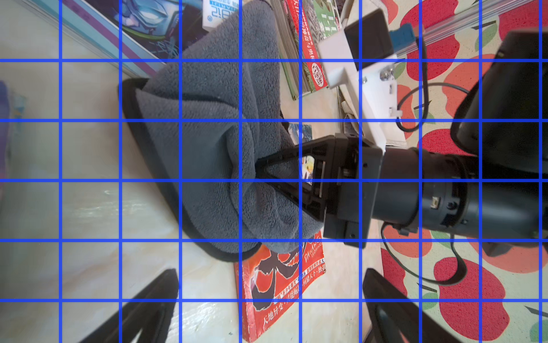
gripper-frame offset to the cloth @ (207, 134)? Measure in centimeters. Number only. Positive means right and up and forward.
-4.3, 4.8, 6.4
